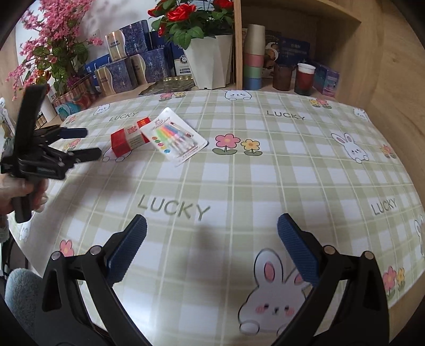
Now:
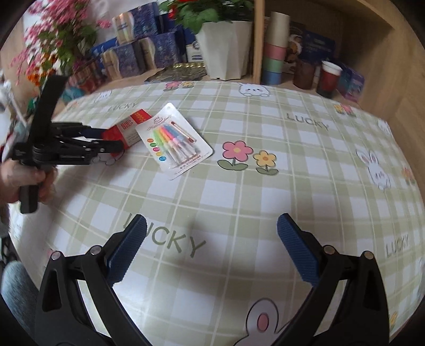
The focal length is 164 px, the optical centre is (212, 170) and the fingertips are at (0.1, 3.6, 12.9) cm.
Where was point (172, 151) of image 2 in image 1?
[175, 144]
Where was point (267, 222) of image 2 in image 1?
[258, 189]
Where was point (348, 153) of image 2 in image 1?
[323, 136]
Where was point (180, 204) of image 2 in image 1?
[186, 182]
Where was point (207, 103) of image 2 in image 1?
[198, 108]
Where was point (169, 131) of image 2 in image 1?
[170, 129]
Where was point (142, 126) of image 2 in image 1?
[145, 127]
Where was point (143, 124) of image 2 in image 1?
[146, 126]
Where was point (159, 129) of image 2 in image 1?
[161, 128]
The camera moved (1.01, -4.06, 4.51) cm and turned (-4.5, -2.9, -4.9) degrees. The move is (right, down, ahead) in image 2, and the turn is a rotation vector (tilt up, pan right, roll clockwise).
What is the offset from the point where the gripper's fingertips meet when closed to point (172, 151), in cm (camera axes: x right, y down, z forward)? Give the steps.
Same point in image 1: (175, 144)
Lens distortion: small
Corrected for the turn = (175, 144) rotated by (4.5, 2.9, 4.9) degrees = (186, 128)
Disparity in y = 128 - 151 = -23 px
Pixels from centre = 128 - 170 = -42 px
Depth = (focal length * move down - pixels from centre * move ahead) / disparity = (164 * (-4.06) - (-42) * 4.51) / (-23) = (-665.84 - (-189.42)) / (-23) = -476.42 / (-23) = 20.7 cm
Right of the camera ≈ -5.2 cm
Down from the camera ≈ -2.4 cm
From the fingertips = (right, down, depth) - fingertips = (-5.2, -2.4, 20.7) - (0.1, 3.6, 12.9) = (-5.3, -6.0, 7.8) cm
Between the fingers? no
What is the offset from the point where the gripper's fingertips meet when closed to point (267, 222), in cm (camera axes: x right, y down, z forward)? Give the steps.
Same point in image 1: (258, 189)
Lens distortion: too large to triangulate
Depth by eye ≈ 15.6 cm
Right of the camera ≈ 5.7 cm
Down from the camera ≈ 5.4 cm
From the fingertips = (right, down, depth) - fingertips = (5.7, 5.4, 15.6) - (0.1, 3.6, 12.9) = (5.6, 1.8, 2.7) cm
Between the fingers? no
